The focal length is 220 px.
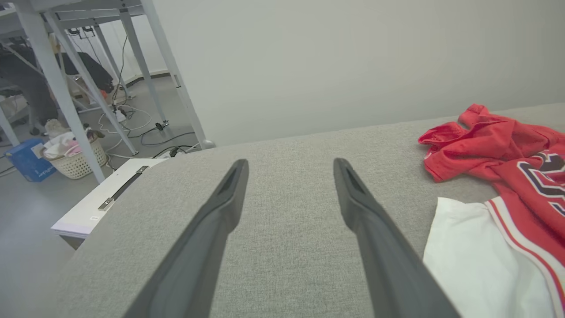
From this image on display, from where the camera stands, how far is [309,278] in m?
0.193

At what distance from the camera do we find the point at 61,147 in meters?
1.007

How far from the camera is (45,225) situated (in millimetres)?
855

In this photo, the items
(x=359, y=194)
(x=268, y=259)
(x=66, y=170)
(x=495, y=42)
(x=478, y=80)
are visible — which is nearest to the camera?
(x=359, y=194)

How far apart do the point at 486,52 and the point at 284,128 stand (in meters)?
0.554

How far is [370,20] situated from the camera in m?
0.488

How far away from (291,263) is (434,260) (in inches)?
5.05

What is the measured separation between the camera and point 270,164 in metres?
0.342

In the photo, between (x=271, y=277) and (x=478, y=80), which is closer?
(x=271, y=277)

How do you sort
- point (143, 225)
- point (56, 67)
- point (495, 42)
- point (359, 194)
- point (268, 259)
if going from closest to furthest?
point (359, 194)
point (268, 259)
point (143, 225)
point (495, 42)
point (56, 67)

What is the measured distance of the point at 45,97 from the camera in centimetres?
153.4

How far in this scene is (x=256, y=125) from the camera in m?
0.663

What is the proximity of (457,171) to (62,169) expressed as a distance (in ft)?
5.056

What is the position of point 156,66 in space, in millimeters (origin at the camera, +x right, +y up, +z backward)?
(-1575, 1067, -2663)

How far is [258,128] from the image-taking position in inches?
26.32

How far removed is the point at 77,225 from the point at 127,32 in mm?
1082

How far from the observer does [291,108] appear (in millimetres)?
624

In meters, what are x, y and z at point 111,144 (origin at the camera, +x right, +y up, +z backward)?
(-1.087, 0.046, -1.343)

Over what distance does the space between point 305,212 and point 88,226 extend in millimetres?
657

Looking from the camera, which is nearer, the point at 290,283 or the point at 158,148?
the point at 290,283

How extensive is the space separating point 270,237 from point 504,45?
71.9 centimetres

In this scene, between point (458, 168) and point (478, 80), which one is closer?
point (458, 168)

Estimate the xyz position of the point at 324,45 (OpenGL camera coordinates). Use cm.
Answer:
(10.4, 25.8, -52.3)
